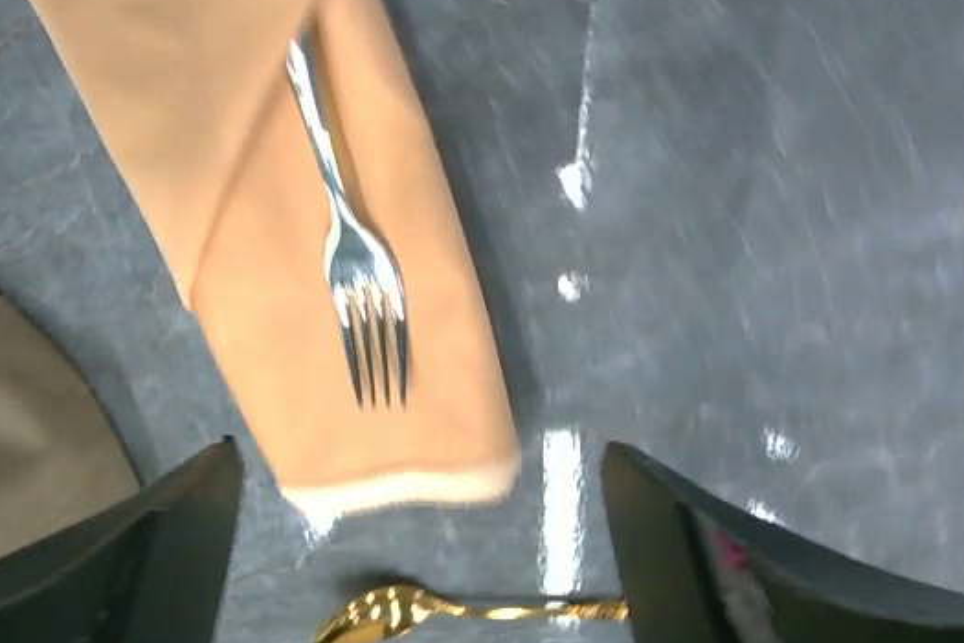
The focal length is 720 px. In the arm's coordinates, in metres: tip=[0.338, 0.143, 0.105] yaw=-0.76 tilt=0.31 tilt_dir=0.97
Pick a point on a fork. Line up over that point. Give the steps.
Fork: at (362, 270)
Where the gripper would land: (435, 285)
Offset right in the image ~ -0.023 m
Offset up in the image ~ 0.003 m
Image right, in the arm's axes = (cos(yaw), sin(yaw)) = (cos(-0.76), sin(-0.76)) = (0.725, -0.689)
Image up, in the arm's axes = (-sin(yaw), cos(yaw)) = (0.689, 0.725)
Move = offset right * image right + offset up * image up = -0.023 * (0.725, -0.689) + 0.003 * (0.689, 0.725) = (-0.015, 0.018) m
New position = tip + move = (0.338, 0.143) + (-0.015, 0.018) = (0.323, 0.161) m
Length of the move = sqrt((-0.015)**2 + 0.018**2) = 0.023 m
Lined up already (within 0.02 m)? 0.023 >= 0.02, so no
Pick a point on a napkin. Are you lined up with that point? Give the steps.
Napkin: at (173, 13)
Where the gripper would land: (435, 285)
Offset right in the image ~ -0.064 m
Offset up in the image ~ 0.076 m
Image right, in the arm's axes = (cos(yaw), sin(yaw)) = (cos(-0.76), sin(-0.76)) = (0.725, -0.689)
Image up, in the arm's axes = (-sin(yaw), cos(yaw)) = (0.689, 0.725)
Move = offset right * image right + offset up * image up = -0.064 * (0.725, -0.689) + 0.076 * (0.689, 0.725) = (0.006, 0.099) m
New position = tip + move = (0.338, 0.143) + (0.006, 0.099) = (0.344, 0.242) m
Length of the move = sqrt(0.006**2 + 0.099**2) = 0.099 m
Lined up (within 0.02 m)? 0.099 >= 0.02, so no
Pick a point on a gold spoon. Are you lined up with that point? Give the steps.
Gold spoon: at (386, 612)
Where the gripper would land: (435, 285)
Offset right in the image ~ -0.022 m
Offset up in the image ~ -0.161 m
Image right, in the arm's axes = (cos(yaw), sin(yaw)) = (cos(-0.76), sin(-0.76)) = (0.725, -0.689)
Image up, in the arm's axes = (-sin(yaw), cos(yaw)) = (0.689, 0.725)
Move = offset right * image right + offset up * image up = -0.022 * (0.725, -0.689) + (-0.161) * (0.689, 0.725) = (-0.127, -0.102) m
New position = tip + move = (0.338, 0.143) + (-0.127, -0.102) = (0.211, 0.041) m
Length of the move = sqrt((-0.127)**2 + (-0.102)**2) = 0.163 m
Lined up (within 0.02 m)? 0.163 >= 0.02, so no
